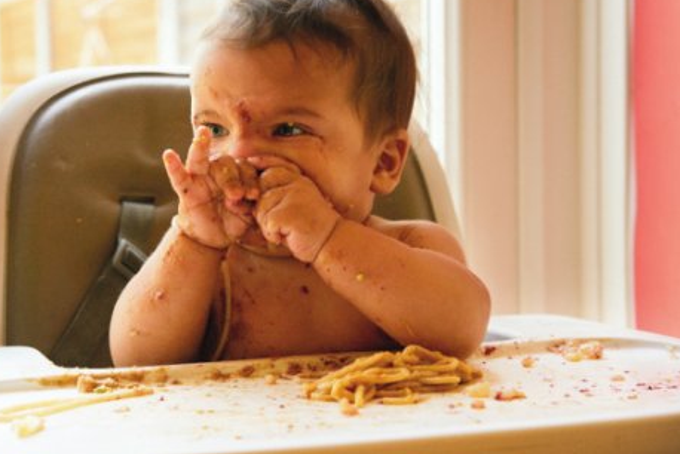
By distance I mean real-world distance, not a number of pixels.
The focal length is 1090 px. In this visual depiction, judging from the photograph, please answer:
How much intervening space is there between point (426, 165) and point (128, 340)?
44 cm

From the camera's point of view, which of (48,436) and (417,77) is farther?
(417,77)

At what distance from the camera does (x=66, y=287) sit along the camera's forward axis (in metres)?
1.08

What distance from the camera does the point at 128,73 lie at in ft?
3.87

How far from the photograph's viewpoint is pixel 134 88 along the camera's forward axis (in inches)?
45.7

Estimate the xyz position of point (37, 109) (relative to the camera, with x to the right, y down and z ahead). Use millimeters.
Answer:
(-311, -121, 1108)

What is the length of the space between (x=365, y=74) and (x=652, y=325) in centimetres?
81

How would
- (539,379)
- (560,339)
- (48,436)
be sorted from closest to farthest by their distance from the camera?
(48,436), (539,379), (560,339)

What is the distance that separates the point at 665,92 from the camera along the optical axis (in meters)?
1.57

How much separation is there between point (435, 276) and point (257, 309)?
187 mm

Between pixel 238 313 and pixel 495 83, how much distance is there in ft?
2.94

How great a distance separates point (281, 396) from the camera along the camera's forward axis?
76 cm

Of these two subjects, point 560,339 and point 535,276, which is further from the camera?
point 535,276

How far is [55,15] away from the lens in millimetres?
2081

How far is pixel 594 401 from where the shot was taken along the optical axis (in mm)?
738

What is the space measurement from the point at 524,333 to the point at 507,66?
86cm

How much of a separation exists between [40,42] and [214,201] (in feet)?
3.95

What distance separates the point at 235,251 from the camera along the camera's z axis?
1.06 meters

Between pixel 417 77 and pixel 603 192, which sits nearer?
pixel 417 77

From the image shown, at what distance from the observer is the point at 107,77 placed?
1.16 meters

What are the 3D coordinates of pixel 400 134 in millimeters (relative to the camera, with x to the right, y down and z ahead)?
(61, -94, 1101)

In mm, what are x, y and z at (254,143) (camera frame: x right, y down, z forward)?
(-74, -72, 935)

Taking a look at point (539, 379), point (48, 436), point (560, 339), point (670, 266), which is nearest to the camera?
point (48, 436)
